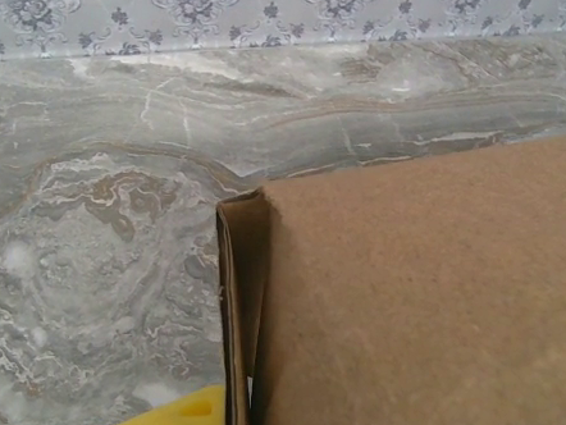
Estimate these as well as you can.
Q1. Which lies at the greater depth: the spot at pixel (40, 225) or the spot at pixel (547, 127)?
A1. The spot at pixel (547, 127).

Q2. Which lies at the greater depth: the spot at pixel (131, 411) or the spot at pixel (182, 416)?
A2. The spot at pixel (131, 411).

Q3. Which lies at the greater depth: the spot at pixel (485, 9) or the spot at pixel (177, 364)?
A3. The spot at pixel (485, 9).

Q4. distance from the spot at pixel (547, 127) to the spot at pixel (40, 225)?
A4. 35.4 cm.

Q5. Calculate the distance from the spot at pixel (131, 411) to the spot at pixel (177, 364).
A5. 2.9 cm.

Q6. If I drew a straight line from the spot at pixel (24, 369) to the spot at pixel (485, 9), how long would it be?
A6. 45.1 cm.

